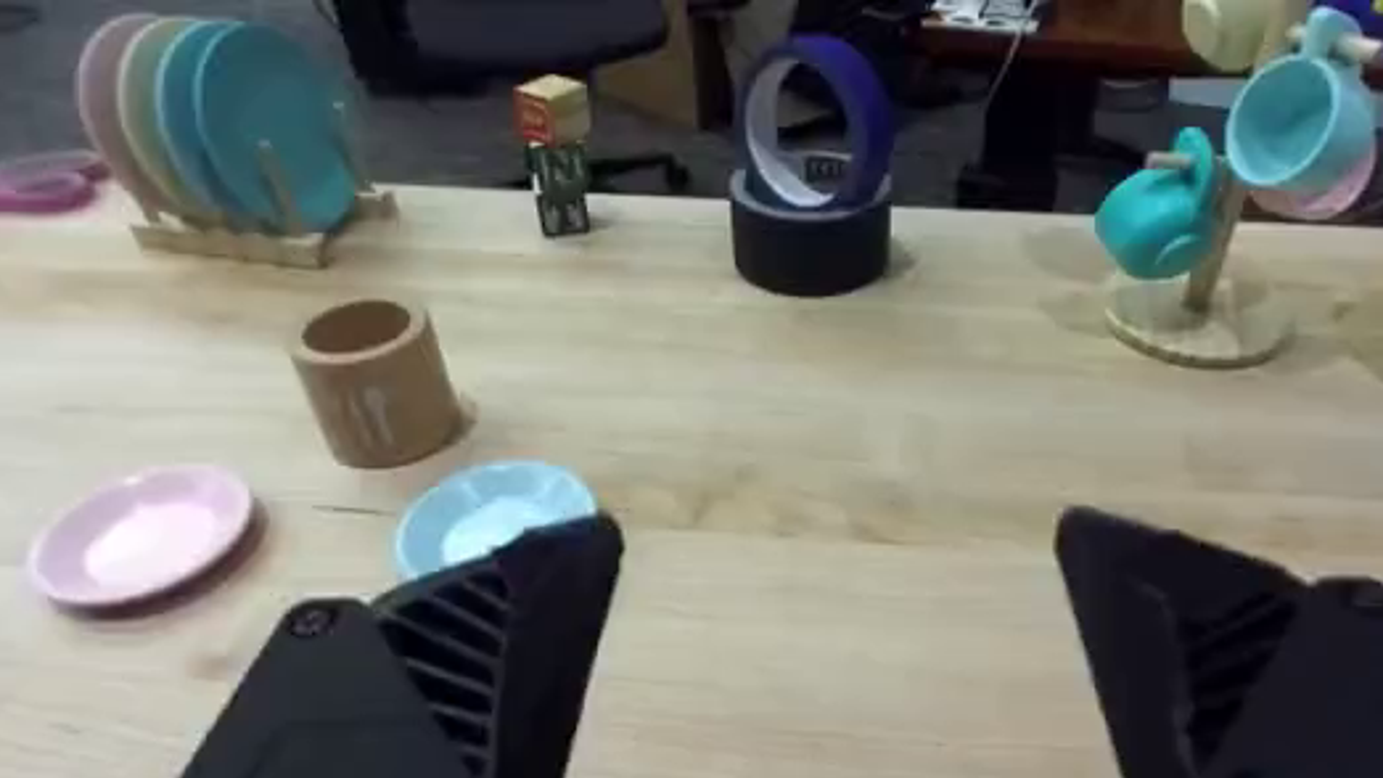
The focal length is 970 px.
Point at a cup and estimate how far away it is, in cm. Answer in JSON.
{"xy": [376, 379], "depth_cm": 40.9}
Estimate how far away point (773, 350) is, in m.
0.513
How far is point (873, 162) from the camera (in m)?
0.526
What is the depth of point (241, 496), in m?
0.407
